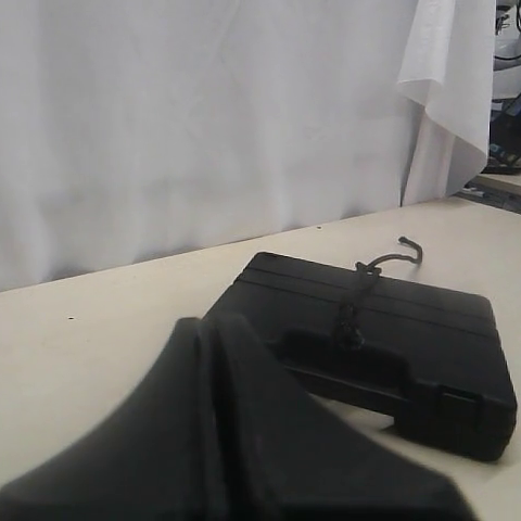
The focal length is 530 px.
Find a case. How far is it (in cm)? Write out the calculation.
Position in the image: (407, 337)
Endpoints: (218, 299), (512, 388)
Apparent size = sqrt((512 - 218)**2 + (388 - 299)**2) = 307 px
True size ~ 26.8 cm
Depth = focal length * true size / apparent size = 530 * 26.8 / 307 = 46.3 cm
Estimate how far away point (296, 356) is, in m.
0.486
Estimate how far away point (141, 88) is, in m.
0.718
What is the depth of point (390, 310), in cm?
54.6
